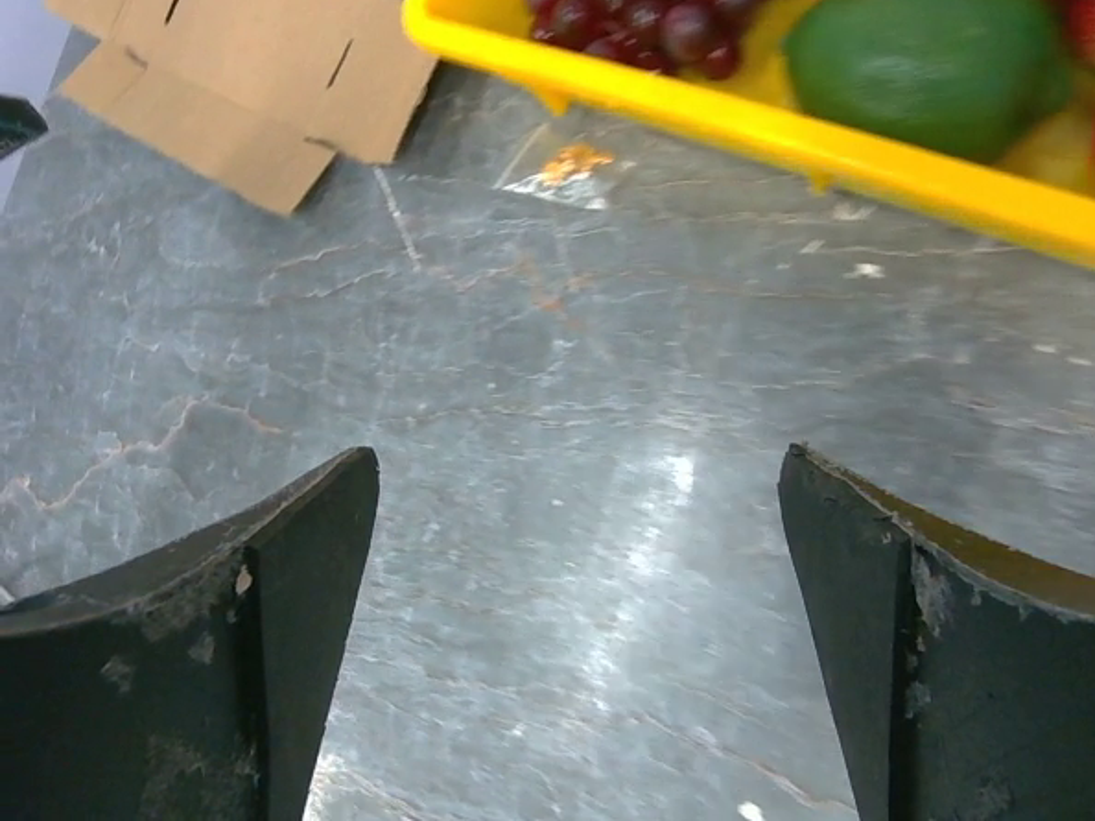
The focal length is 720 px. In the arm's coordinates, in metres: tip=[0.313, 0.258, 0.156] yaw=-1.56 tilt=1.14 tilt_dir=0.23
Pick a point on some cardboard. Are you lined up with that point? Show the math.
Cardboard: at (255, 56)
Spot straight below the gripper: (736, 495)
Gap right in the image ≈ -0.277 m
Gap up in the image ≈ 0.271 m
Image right, in the arm's axes = (cos(yaw), sin(yaw)) = (cos(-1.56), sin(-1.56)) = (0.011, -1.000)
Image up, in the arm's axes = (-sin(yaw), cos(yaw)) = (1.000, 0.011)
Move = gap right × image right + gap up × image up = -0.277 × (0.011, -1.000) + 0.271 × (1.000, 0.011) = (0.268, 0.280) m
New position = tip + move = (0.313, 0.258) + (0.268, 0.280) = (0.581, 0.538) m
Distance to move = √(0.268² + 0.280²) = 0.388 m
Lined up (within 0.02 m)? 0.388 ≥ 0.02, so no
